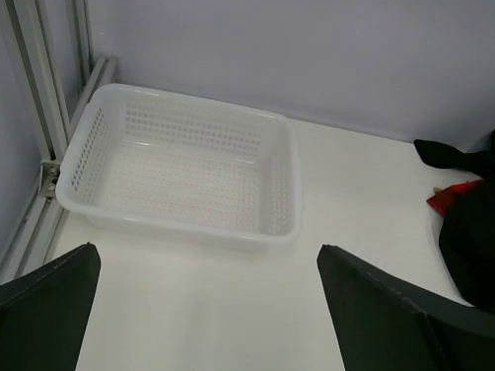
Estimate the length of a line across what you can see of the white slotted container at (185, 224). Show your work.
Actual span ≈ 35.2 cm
Edge pixels: (68, 148), (299, 186)
Span in pixels = sqrt((299 - 68)^2 + (186 - 148)^2) = 234 px
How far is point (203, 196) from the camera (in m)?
0.676
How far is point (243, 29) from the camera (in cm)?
71.0
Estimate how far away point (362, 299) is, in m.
0.111
